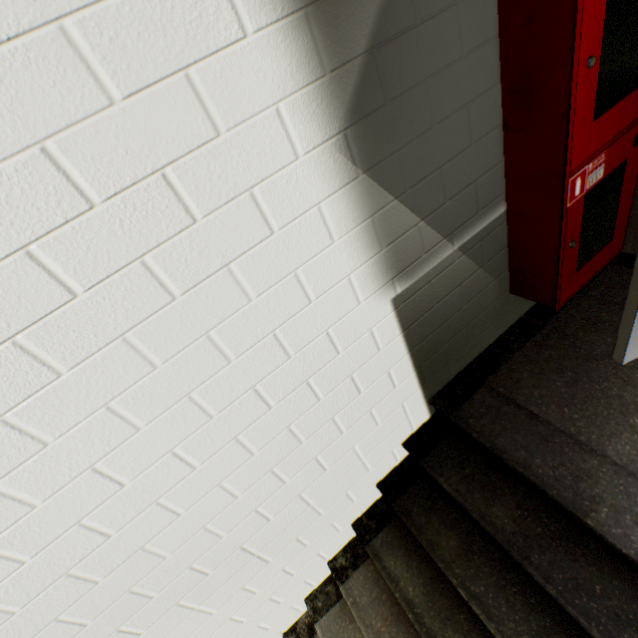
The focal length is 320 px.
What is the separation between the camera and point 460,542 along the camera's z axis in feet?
5.87

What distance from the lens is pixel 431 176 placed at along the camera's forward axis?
1388mm

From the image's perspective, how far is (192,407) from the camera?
1.25 metres

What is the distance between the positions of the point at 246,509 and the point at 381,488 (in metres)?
0.96

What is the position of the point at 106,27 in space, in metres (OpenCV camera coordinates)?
(-0.49, -0.68, 0.74)

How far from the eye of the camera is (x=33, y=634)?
1.29m

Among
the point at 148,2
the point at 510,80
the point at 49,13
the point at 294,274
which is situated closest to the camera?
the point at 49,13

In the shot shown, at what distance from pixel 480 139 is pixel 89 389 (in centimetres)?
185

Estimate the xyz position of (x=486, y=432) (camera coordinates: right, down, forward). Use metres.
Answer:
(0.96, 0.64, 1.82)

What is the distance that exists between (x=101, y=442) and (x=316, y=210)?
1126mm

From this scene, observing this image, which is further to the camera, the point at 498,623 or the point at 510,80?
the point at 498,623

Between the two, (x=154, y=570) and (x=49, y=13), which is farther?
(x=154, y=570)

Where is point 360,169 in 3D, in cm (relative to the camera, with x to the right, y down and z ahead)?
(16, -56, 121)

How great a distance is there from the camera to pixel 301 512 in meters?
1.89

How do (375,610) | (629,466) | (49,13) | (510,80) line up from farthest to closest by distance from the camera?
(375,610), (629,466), (510,80), (49,13)

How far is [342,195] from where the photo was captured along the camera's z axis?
3.97 feet

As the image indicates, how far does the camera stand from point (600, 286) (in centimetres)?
221

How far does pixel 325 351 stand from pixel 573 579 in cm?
148

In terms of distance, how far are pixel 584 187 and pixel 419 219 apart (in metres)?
0.81

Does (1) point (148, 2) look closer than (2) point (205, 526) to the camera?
Yes

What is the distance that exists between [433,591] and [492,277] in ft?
6.07

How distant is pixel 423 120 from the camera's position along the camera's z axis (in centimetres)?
126

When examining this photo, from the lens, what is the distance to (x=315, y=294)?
4.35 ft
